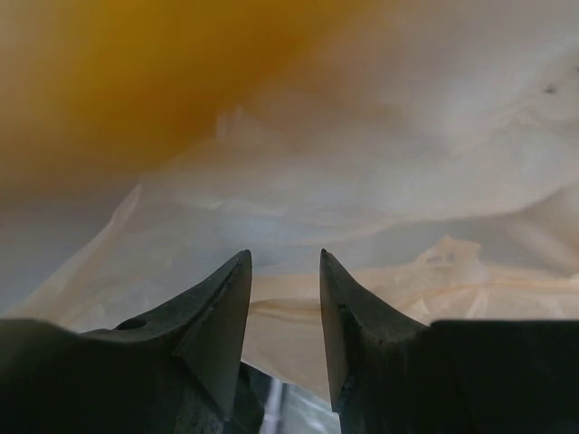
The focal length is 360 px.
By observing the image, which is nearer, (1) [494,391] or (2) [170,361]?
(1) [494,391]

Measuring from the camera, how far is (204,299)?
0.093m

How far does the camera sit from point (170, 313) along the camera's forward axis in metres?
0.084

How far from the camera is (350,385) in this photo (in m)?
0.065

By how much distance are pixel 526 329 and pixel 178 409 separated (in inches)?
2.45

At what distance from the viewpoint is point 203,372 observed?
0.079 m

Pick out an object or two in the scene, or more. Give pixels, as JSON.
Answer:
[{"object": "bag film", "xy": [380, 181]}]

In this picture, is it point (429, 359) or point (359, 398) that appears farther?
point (359, 398)

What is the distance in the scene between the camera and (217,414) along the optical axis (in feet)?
0.303

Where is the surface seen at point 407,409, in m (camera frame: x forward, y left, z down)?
(0.043, -0.014, 0.024)

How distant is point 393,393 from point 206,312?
5.0 centimetres

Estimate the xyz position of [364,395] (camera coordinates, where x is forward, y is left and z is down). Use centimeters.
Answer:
(5.8, -1.1, 3.0)

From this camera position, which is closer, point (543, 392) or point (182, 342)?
point (543, 392)

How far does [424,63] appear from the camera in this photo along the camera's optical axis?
9.70 inches

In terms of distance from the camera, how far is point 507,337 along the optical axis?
0.033m

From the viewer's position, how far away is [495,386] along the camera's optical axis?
0.098 feet

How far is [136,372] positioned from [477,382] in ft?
0.147
